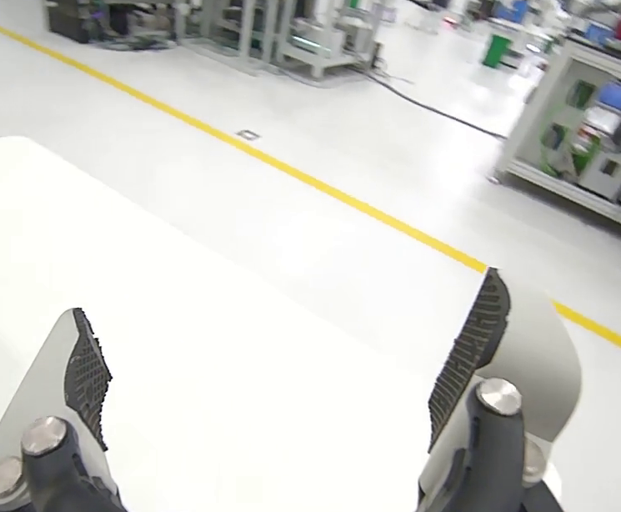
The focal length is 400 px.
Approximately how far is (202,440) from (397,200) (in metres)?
2.116

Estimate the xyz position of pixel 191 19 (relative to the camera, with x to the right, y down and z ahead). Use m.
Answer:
(-1.250, -2.405, 4.219)

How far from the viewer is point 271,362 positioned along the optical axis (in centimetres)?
45.4

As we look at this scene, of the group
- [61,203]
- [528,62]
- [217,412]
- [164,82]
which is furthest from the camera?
[528,62]

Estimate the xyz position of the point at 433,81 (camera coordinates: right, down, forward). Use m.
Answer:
(1.399, -2.028, 4.880)

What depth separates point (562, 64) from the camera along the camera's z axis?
2.430 metres

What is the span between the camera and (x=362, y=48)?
4353 mm

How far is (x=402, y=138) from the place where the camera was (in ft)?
10.302

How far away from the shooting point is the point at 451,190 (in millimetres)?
2586

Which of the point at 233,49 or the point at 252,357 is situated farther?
the point at 233,49

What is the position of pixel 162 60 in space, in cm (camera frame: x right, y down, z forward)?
(-131.4, -168.9, 357.0)

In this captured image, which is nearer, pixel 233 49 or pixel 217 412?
pixel 217 412

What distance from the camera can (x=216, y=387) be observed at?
41.2 cm

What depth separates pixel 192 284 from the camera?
527 mm

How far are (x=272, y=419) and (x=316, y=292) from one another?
120.1 cm

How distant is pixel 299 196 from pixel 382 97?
7.230ft

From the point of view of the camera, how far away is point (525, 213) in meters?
2.554

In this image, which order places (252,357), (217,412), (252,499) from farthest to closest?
(252,357), (217,412), (252,499)

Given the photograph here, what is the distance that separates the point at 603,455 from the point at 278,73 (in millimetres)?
3708

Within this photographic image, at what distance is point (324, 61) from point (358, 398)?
3867 millimetres

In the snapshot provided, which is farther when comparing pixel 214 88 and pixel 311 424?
pixel 214 88

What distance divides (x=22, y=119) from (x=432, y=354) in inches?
99.87

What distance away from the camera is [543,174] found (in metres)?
2.663
